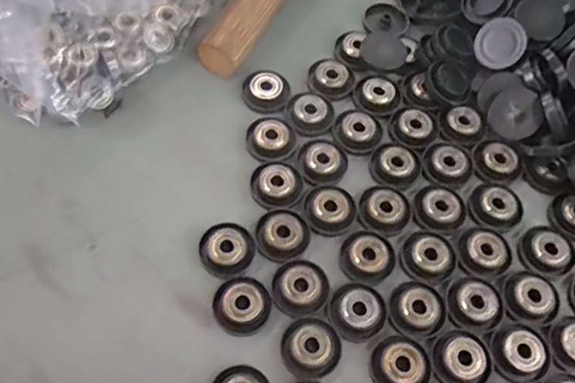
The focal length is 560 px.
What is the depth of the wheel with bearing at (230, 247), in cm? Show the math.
Endpoints: (198, 250), (255, 250)
Real span: about 3.3 cm
Apparent span = 255 - 198 = 57 px
Distance from the camera = focal length * real span / apparent span = 560 * 3.3 / 57 = 32.4 cm
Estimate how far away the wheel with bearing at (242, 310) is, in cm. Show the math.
Endpoints: (212, 304), (271, 304)
Real span: about 3.3 cm
Apparent span = 271 - 212 = 59 px
Distance from the camera = focal length * real span / apparent span = 560 * 3.3 / 59 = 31.3 cm
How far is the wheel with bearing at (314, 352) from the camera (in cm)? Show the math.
Endpoints: (281, 348), (341, 348)
Real span: about 3.2 cm
Apparent span = 341 - 281 = 60 px
Distance from the camera = focal length * real span / apparent span = 560 * 3.2 / 60 = 29.9 cm
